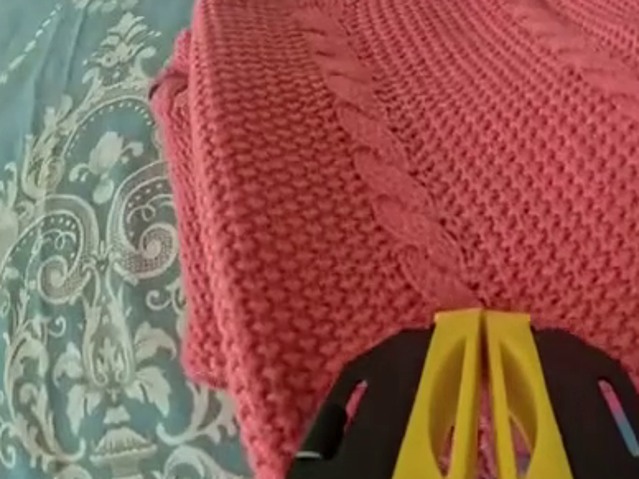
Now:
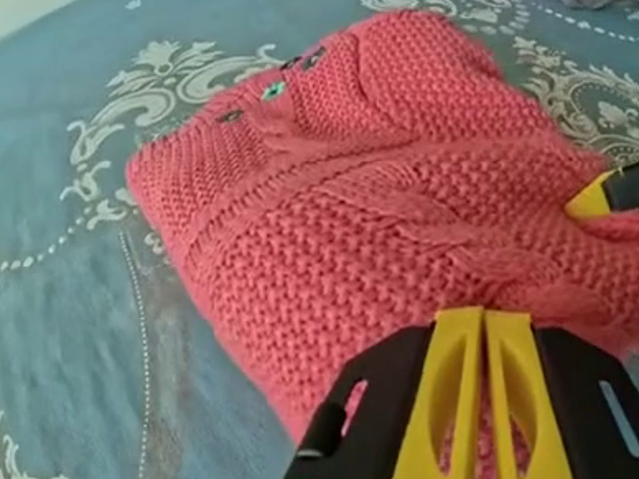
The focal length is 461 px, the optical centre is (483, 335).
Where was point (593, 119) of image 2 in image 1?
out of view
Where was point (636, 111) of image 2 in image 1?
out of view
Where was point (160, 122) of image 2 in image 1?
out of view
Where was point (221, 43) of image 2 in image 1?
out of view
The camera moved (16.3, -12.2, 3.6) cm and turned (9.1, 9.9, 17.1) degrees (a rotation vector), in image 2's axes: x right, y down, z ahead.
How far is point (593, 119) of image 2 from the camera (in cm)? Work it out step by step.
Same point in image 1: out of view, so can't triangulate
Estimated depth ≈ 47.3 cm
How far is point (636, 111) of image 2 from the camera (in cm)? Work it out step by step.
Same point in image 1: out of view, so can't triangulate
Estimated depth ≈ 50.0 cm
